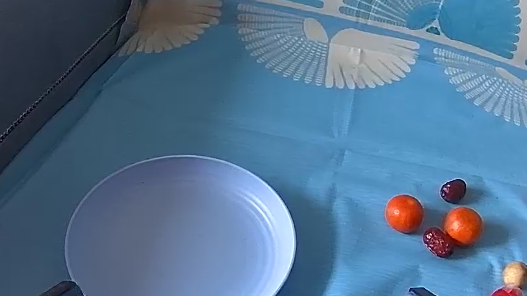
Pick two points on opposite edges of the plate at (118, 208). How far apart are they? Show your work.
Real span ≈ 19.0 cm
Opposite edges: (64, 246), (295, 246)
Span in the image = 295 - 64 = 231 px
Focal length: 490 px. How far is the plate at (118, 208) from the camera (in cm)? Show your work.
Depth = focal length * real span / span in the image = 490 * 19.0 / 231 = 40.3 cm
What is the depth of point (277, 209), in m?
0.421
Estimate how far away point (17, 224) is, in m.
0.404
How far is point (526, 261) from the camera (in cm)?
39.9
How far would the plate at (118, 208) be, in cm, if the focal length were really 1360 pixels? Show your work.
Depth = focal length * real span / span in the image = 1360 * 19.0 / 231 = 111.9 cm
